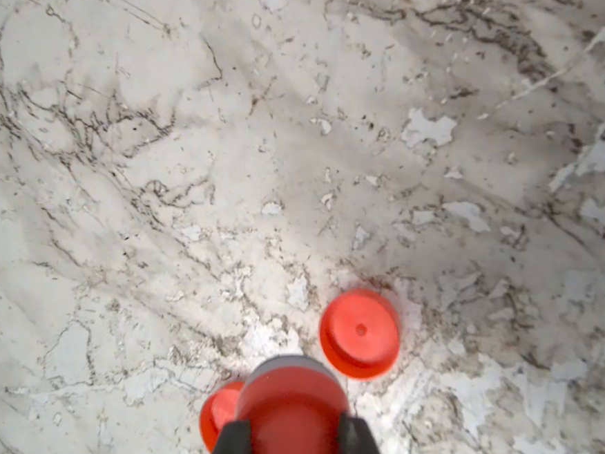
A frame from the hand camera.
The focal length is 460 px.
If this photo were converted to a disparity image with closer points shown lighter, which would be lighter, the red cap located at 358,322 or the rounded red cylindrical stamp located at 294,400?
A) the red cap B) the rounded red cylindrical stamp
B
If a ripple spread out evenly in all directions from the camera, which object would it pass second, the red cap located at 358,322 or the rounded red cylindrical stamp?
A) the rounded red cylindrical stamp B) the red cap
B
